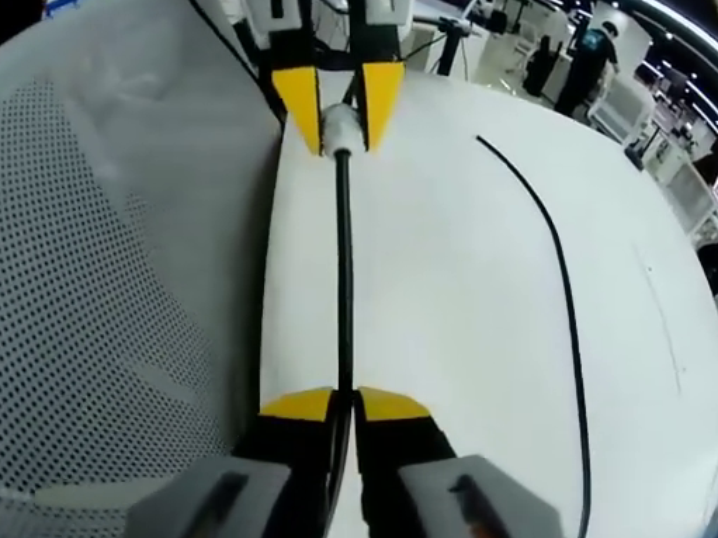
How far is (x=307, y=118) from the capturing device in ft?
0.41

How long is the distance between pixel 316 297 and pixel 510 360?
0.17 meters

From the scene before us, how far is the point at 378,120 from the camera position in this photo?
0.13 meters

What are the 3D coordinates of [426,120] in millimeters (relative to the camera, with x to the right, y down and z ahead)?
(103, -222, 396)

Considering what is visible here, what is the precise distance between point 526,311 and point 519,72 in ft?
15.71

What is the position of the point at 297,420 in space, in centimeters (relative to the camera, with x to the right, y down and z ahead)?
(-1.9, 4.7, 8.2)

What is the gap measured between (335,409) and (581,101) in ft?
11.92

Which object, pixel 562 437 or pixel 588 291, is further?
pixel 588 291

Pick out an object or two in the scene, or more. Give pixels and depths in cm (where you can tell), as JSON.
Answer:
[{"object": "cable", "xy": [343, 270]}, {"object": "gland", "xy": [340, 132], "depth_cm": 13.1}]

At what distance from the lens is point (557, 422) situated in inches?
7.38

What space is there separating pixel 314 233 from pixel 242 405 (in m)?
0.15

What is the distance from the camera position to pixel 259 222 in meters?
0.27

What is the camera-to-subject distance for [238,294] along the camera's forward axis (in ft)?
0.71

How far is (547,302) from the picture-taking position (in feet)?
0.83

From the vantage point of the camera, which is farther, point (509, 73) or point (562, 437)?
point (509, 73)

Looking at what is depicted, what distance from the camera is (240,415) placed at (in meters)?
0.17

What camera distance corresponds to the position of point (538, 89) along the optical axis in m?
2.97

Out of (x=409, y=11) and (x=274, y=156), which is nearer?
(x=409, y=11)
